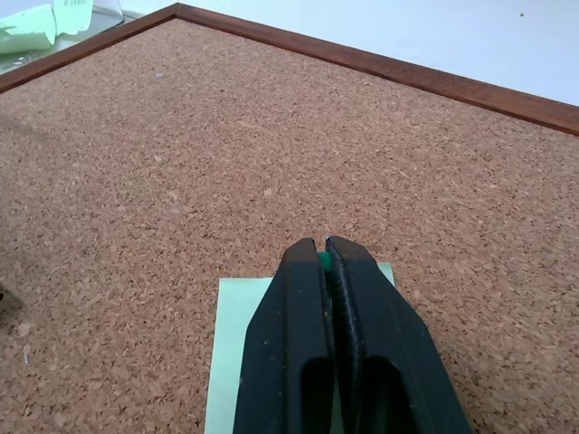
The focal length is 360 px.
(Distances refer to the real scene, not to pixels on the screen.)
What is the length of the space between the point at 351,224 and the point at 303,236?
16mm

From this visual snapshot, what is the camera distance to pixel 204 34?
23.3 cm

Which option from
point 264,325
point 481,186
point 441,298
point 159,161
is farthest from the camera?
point 159,161

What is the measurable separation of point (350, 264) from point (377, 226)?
4.0 centimetres

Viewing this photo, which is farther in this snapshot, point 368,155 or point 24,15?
point 24,15

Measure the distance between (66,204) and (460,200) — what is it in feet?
0.47

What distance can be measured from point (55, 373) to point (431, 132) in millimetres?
152

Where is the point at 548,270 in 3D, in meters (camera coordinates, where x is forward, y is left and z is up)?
(0.100, -0.075, -0.015)

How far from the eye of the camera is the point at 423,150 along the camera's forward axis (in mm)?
139

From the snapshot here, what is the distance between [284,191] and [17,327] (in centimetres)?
9.1

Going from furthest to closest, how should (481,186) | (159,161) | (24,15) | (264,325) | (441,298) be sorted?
(24,15)
(159,161)
(481,186)
(441,298)
(264,325)

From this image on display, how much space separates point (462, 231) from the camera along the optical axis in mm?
112

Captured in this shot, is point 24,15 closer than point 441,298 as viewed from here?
No

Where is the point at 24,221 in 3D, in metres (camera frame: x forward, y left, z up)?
(0.130, 0.095, -0.002)

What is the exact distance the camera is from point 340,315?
0.07 m

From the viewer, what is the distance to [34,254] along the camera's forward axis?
0.391 ft

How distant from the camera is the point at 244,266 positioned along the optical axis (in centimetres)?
10.9

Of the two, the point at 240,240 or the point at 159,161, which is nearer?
the point at 240,240

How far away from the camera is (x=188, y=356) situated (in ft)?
0.30

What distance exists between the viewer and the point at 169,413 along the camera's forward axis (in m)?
0.08

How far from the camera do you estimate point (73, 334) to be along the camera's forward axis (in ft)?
0.32

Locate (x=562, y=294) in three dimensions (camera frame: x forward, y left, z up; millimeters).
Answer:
(95, -75, -21)
